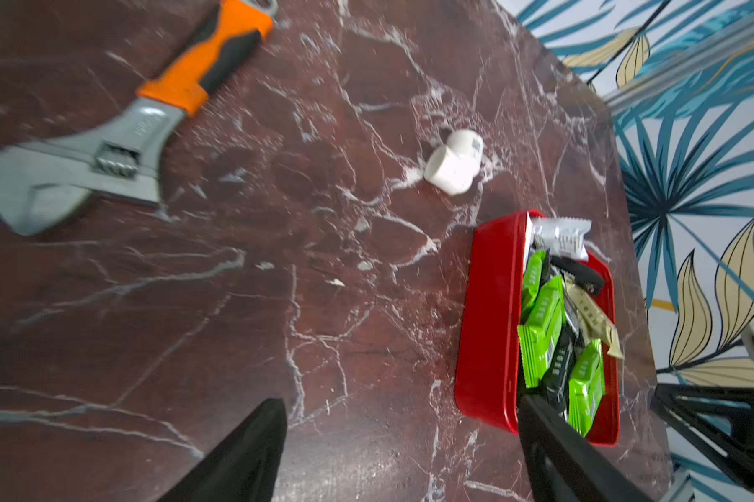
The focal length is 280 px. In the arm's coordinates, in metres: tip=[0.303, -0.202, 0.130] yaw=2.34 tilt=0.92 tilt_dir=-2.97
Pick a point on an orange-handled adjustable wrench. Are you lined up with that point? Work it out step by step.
Orange-handled adjustable wrench: pixel (104, 161)
Where the gripper would land, going straight down: (298, 369)
Offset right in the image ≈ -0.107 m
Offset up in the image ≈ 0.101 m
Image right, in the arm's axes = (cos(yaw), sin(yaw)) = (cos(2.34), sin(2.34)) = (-0.696, 0.718)
Image up, in the arm's axes = (-sin(yaw), cos(yaw)) = (-0.718, -0.696)
Move = offset right × image right + offset up × image up = -0.107 × (-0.696, 0.718) + 0.101 × (-0.718, -0.696) = (0.002, -0.147) m
Target = tip + move = (0.303, -0.202) + (0.002, -0.147) = (0.305, -0.349) m
Distance to move = √(0.002² + (-0.147)²) = 0.147 m
Lined up (within 0.02 m)? 0.147 ≥ 0.02, so no
